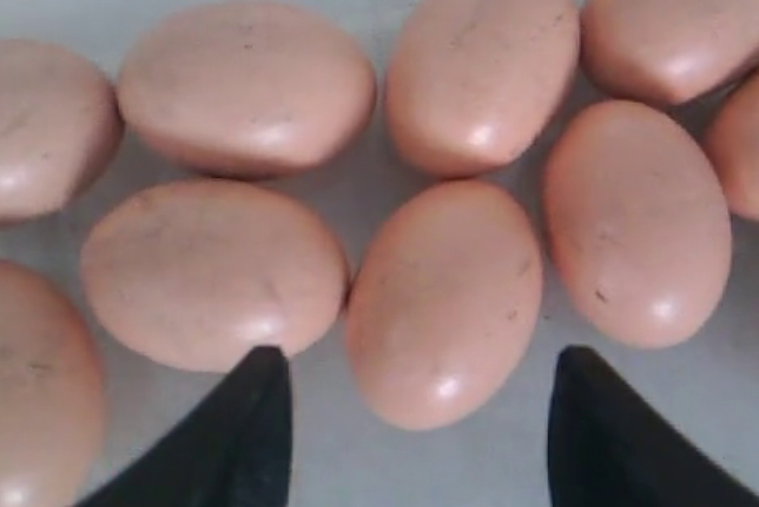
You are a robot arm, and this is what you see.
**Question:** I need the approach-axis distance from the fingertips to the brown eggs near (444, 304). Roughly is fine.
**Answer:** About 4 centimeters.

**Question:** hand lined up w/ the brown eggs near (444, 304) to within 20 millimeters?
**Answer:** Yes.

